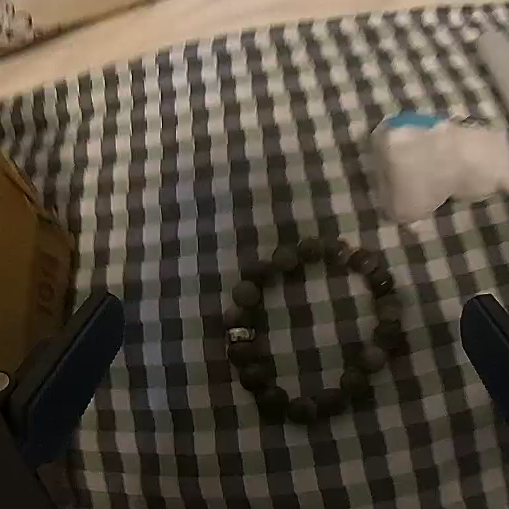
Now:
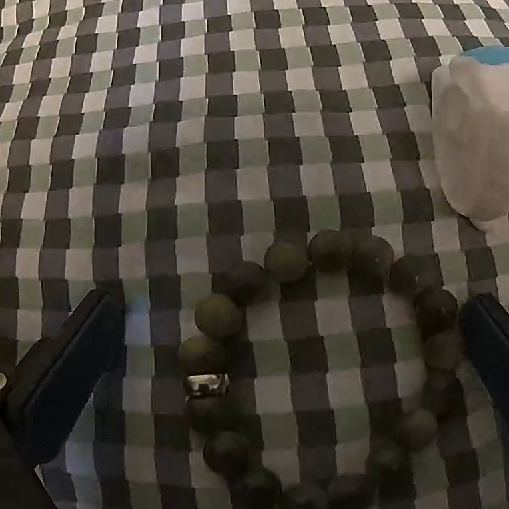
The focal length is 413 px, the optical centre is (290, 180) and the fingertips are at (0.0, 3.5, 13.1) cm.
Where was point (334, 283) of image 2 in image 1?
[316, 270]
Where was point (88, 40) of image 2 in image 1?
[140, 123]
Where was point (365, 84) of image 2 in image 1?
[332, 143]
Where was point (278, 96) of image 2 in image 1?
[275, 157]
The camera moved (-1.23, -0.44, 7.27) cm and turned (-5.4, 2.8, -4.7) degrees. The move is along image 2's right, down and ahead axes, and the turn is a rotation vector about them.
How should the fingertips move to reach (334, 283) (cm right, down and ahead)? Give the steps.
In image 1: (316, 270)
Lens distortion: small
Without the rotation = (316, 270) rotated by (5.4, -2.8, 4.7) degrees = (290, 231)
Disparity in y = 231 - 283 = -52 px
Pixels from centre = 231 - 180 = 51 px
Depth = (focal length * move down - pixels from centre * move ahead) / disparity = (413 * (-0.44) - 51 * 7.27) / (-52) = (-181.72 - 370.77) / (-52) = -552.49 / (-52) = 10.6 cm
Right of the camera = (x - centre x) * depth / focal length = (334 - 290) * 10.6 / 413 = 1.1 cm
Down from the camera = (y - centre y) * depth / focal length = (283 - 180) * 10.6 / 413 = 2.6 cm
Offset = (right, down, depth) - fingertips = (1.1, 2.6, 10.6) - (0.0, 3.5, 13.1) = (1.1, -0.9, -2.5) cm
Would the fingertips close on that exact spot? maybe
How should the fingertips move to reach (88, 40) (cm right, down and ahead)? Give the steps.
In image 1: (140, 123)
Lens distortion: too large to triangulate
Estimated depth ≈ 15.0 cm
Right of the camera ≈ -8.5 cm
Down from the camera ≈ -5.9 cm
Offset = (right, down, depth) - fingertips = (-8.5, -5.9, 15.0) - (0.0, 3.5, 13.1) = (-8.5, -9.4, 1.9) cm
Would the fingertips close on that exact spot? no
